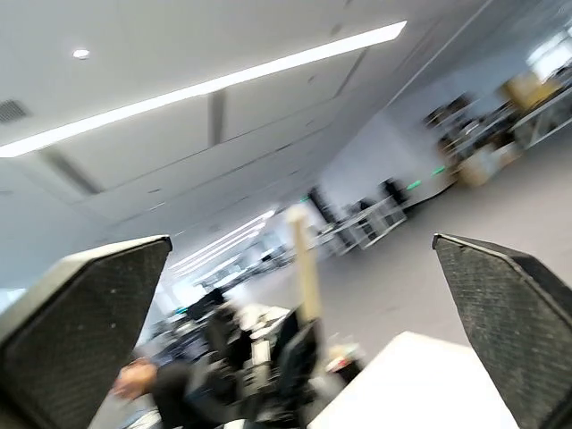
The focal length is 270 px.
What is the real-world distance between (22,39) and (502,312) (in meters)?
2.24

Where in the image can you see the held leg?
(307, 268)

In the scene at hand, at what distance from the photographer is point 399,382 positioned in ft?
2.24

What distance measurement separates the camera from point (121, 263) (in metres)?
0.07

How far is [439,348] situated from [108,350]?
32.12 inches

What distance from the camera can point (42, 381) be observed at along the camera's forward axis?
5.2 centimetres

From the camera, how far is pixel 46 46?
1.48 m

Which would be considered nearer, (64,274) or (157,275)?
(64,274)

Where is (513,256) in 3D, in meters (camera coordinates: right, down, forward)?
(0.050, 0.006, 0.062)

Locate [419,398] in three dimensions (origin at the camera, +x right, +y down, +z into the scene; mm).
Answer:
(271, 375, 599)

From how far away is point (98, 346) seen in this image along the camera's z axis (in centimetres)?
6.5

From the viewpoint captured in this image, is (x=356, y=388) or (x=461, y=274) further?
(x=356, y=388)

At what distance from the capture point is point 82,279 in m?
0.06

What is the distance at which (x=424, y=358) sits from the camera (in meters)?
0.70

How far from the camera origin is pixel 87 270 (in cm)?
6.1

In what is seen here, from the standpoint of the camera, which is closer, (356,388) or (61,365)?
(61,365)
